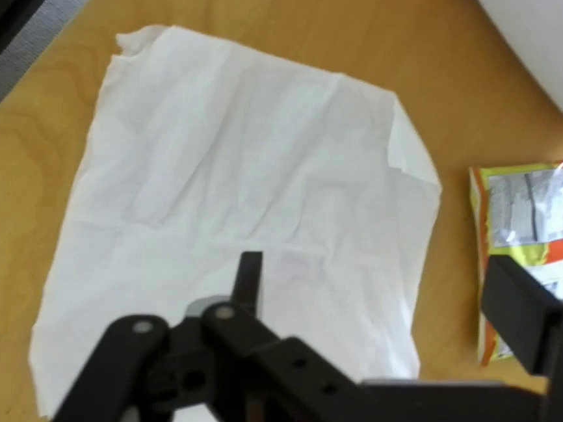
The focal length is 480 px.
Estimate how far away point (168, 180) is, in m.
0.243
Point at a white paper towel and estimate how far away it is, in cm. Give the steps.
Position in the image: (257, 155)
Opposite edges: (65, 215), (424, 258)
Apparent span = √((424 - 65)² + (258 - 215)²) = 362 px
Physical span ≈ 19.8 cm
Distance from the camera = focal length · physical span / apparent span = 480 · 19.8 / 362 = 26.3 cm
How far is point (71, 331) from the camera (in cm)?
23.9
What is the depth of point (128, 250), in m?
0.241
